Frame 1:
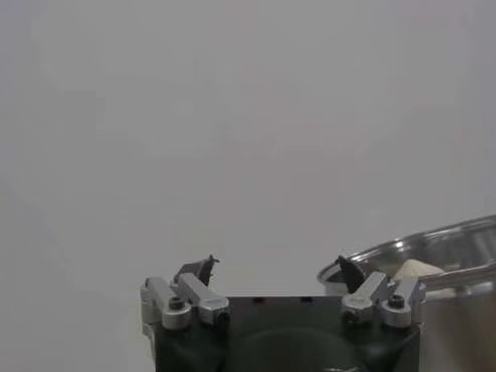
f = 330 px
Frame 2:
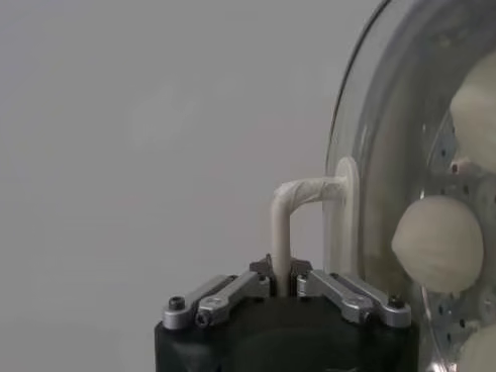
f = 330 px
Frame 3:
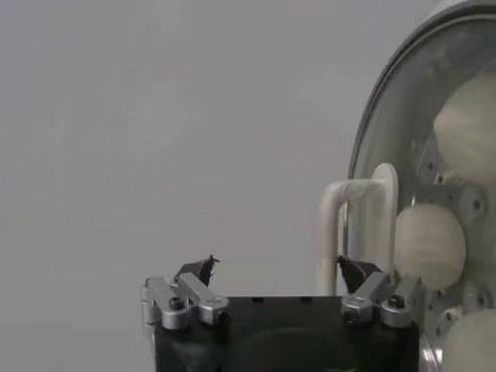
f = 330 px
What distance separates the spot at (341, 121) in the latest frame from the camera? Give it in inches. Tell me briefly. Approximately 19.7 in.
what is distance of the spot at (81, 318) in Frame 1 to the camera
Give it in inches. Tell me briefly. It's roughly 21.6 in from the lens.
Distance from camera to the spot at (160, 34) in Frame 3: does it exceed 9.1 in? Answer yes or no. Yes.
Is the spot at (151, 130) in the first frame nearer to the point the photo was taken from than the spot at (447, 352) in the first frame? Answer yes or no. No.
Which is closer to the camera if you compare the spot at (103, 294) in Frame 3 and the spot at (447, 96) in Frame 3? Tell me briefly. Should be the spot at (447, 96) in Frame 3.
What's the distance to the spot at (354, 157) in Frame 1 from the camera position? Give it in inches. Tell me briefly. About 24.3 in from the camera.
